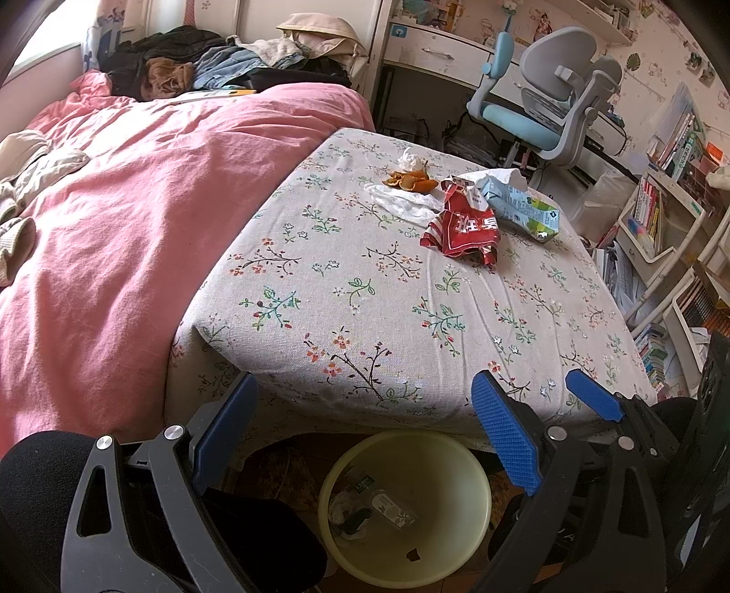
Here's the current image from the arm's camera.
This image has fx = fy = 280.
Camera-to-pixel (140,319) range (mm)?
153

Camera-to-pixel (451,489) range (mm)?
316

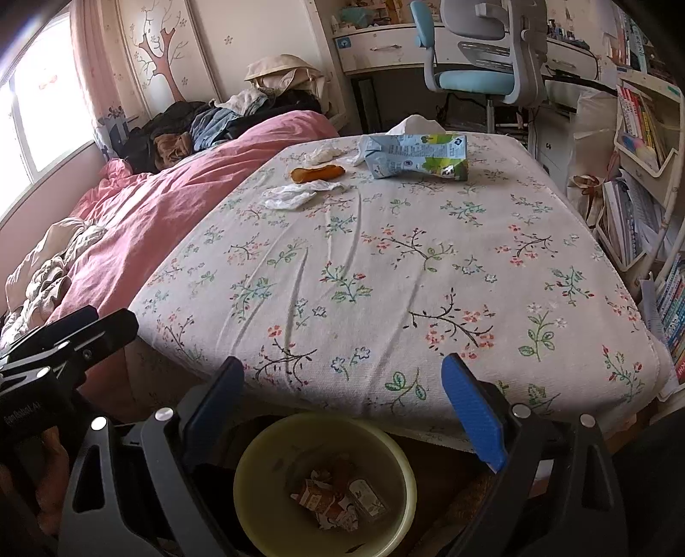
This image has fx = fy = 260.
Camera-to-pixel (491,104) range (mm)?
657

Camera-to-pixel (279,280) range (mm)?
213

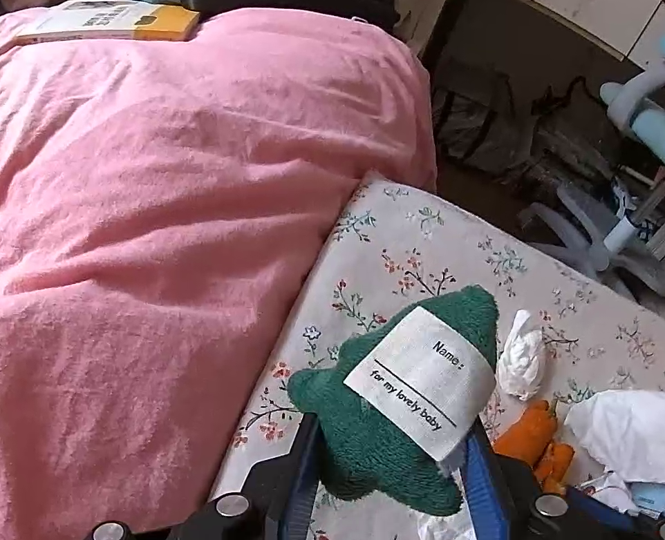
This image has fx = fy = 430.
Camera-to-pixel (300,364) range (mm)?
223

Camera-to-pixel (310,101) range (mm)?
335

